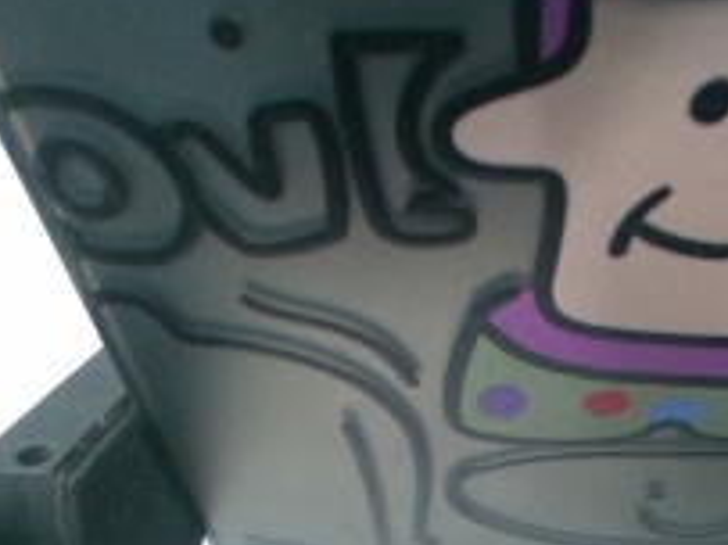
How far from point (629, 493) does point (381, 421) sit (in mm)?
23

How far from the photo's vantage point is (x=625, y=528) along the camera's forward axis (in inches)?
2.76

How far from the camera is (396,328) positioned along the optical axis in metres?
0.05

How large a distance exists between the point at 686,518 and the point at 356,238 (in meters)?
0.04

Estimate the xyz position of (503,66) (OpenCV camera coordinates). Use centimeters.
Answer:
(0.7, -1.0, 3.9)

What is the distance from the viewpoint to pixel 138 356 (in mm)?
61

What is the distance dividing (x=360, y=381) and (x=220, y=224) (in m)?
0.02

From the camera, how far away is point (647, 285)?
0.05m

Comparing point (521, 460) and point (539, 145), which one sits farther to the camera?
point (521, 460)

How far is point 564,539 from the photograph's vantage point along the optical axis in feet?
0.24

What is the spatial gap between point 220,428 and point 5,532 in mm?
18

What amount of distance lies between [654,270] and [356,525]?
0.04 m

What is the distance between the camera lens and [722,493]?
6.4 cm

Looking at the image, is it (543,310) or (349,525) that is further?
(349,525)

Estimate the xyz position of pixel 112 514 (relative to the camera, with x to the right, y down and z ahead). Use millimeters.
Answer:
(-21, 21, 69)

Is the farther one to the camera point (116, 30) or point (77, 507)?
point (77, 507)

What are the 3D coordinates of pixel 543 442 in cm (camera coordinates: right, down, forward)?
(1.5, 1.4, 6.1)

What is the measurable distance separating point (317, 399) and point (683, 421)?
1.12 inches

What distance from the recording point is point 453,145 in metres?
0.04

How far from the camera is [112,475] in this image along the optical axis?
2.69 inches

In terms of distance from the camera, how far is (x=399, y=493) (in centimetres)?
7.0
